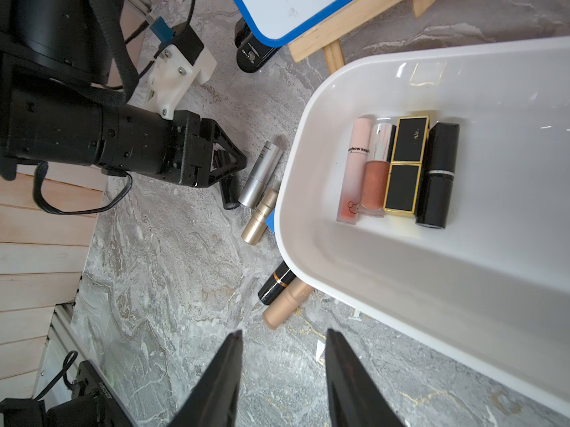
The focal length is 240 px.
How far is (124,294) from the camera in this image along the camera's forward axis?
0.43m

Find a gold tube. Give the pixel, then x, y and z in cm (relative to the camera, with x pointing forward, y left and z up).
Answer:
(259, 218), at (27.0, 2.9, -0.5)

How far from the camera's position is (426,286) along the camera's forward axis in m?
0.19

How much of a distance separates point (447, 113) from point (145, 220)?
0.46 m

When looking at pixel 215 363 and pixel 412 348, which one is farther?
pixel 412 348

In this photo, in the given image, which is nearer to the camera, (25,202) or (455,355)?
(455,355)

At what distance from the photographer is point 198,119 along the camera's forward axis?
8.69 inches

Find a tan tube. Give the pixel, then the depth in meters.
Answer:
[286, 302], 0.237 meters

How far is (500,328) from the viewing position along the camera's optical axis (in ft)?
0.54

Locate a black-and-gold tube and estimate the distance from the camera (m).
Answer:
[276,283], 0.246 m

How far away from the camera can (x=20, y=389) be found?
0.56 meters

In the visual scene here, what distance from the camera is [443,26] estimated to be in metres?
0.21

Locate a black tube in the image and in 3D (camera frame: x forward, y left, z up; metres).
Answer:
[438,173], at (0.177, -0.114, 0.028)

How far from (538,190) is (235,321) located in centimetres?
29.9

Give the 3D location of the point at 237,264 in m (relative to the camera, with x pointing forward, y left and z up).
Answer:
(0.303, 0.061, -0.060)

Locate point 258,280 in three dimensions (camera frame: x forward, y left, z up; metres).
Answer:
(0.282, 0.031, -0.074)

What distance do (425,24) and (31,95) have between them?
316 mm

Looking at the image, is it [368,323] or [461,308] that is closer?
[461,308]

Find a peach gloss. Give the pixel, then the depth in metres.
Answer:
[377, 173], 0.201 metres

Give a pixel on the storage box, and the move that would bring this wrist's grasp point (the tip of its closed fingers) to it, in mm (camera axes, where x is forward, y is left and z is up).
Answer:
(512, 278), offset (67, -150, 9)

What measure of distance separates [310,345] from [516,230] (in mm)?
189

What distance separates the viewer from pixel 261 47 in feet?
1.01

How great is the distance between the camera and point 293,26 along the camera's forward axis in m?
0.19
